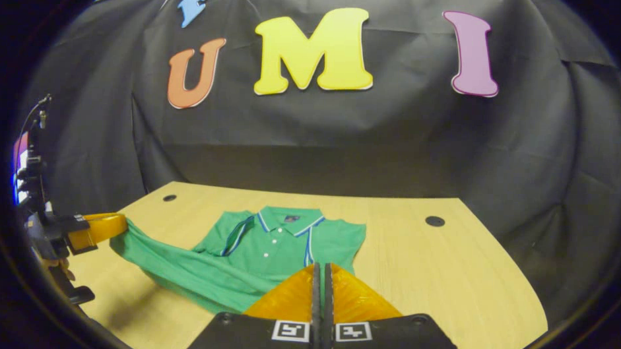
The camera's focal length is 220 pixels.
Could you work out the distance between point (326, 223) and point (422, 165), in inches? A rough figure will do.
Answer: About 13 in.
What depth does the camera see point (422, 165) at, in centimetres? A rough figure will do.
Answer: About 52 cm.
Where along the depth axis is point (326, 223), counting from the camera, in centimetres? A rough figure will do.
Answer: About 46 cm.
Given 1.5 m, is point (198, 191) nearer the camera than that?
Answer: Yep.
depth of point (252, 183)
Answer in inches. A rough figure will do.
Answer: About 27 in.
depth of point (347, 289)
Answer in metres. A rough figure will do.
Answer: About 0.10 m.
